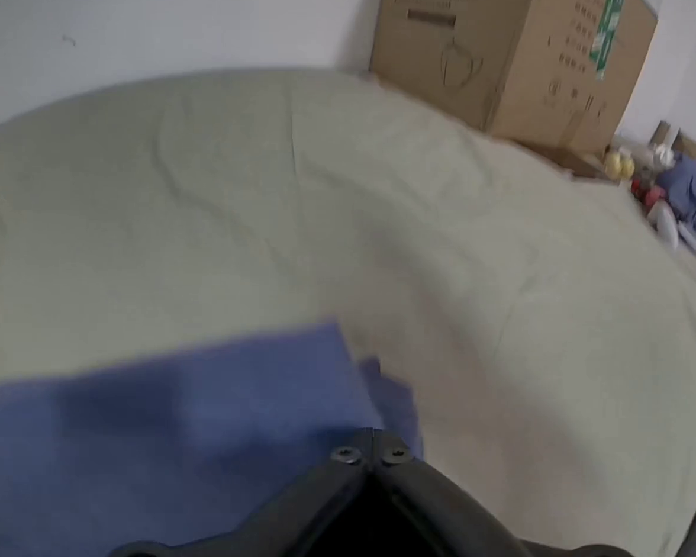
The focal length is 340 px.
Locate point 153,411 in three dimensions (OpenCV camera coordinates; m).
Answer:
(-0.098, 0.065, 0.141)

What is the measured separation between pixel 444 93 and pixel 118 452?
0.83 meters

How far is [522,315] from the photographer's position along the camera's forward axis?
241 mm

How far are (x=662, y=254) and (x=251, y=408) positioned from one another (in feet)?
2.00

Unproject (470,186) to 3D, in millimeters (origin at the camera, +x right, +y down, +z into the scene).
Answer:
(151, -115, 389)

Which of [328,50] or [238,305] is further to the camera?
[328,50]

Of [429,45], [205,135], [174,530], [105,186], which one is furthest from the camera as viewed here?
[429,45]

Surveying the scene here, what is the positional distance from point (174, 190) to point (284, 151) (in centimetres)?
14.6

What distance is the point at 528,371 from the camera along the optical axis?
203mm

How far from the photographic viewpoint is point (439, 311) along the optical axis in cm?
23.4

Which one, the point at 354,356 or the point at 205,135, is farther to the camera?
the point at 205,135

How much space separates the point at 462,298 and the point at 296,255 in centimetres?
13.2

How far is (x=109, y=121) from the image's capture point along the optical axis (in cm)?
45.8

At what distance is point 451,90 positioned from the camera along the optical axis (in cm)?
65.8

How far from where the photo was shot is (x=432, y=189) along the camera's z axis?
36.6cm

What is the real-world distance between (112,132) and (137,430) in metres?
0.49

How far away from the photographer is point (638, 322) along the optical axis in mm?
254

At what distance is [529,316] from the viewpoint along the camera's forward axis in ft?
0.79

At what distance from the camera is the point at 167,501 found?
0.11 m

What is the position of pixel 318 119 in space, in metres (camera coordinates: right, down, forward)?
(-0.050, -0.249, 0.490)

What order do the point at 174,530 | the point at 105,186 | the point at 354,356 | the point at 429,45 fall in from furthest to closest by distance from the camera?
the point at 429,45 > the point at 105,186 > the point at 354,356 > the point at 174,530

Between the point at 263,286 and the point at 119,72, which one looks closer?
the point at 263,286

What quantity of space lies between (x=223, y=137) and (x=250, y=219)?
0.20m
